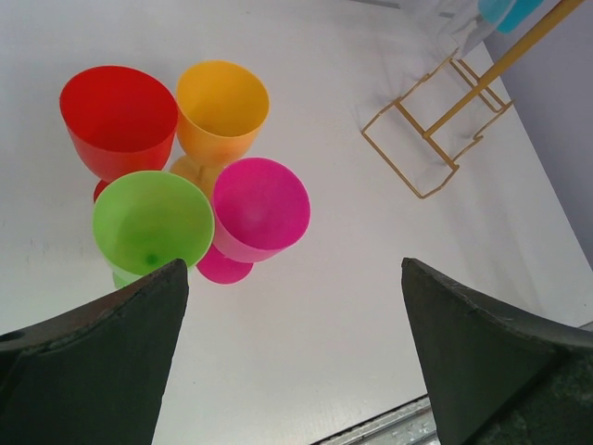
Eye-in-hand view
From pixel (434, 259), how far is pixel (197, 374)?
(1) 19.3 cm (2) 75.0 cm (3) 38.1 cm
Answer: (3)
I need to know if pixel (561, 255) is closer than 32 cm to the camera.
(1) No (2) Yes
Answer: (1)
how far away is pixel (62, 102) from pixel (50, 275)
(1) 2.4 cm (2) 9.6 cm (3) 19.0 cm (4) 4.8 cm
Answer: (3)
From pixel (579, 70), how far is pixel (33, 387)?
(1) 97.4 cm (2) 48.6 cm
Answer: (1)
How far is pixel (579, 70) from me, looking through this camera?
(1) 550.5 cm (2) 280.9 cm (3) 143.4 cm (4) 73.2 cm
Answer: (4)
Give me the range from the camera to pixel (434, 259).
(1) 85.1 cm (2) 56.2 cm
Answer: (2)
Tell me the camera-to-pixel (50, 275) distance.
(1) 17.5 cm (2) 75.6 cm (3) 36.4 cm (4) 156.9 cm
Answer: (3)
